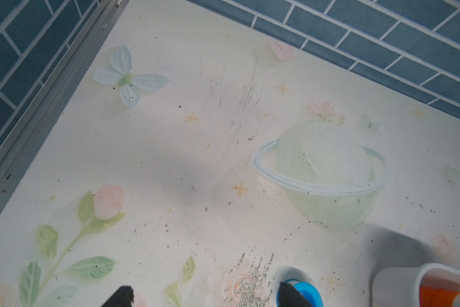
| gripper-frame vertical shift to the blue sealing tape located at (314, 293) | 0.15m down. |
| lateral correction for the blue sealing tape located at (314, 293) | Right. |
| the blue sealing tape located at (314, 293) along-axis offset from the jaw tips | 0.10m. |
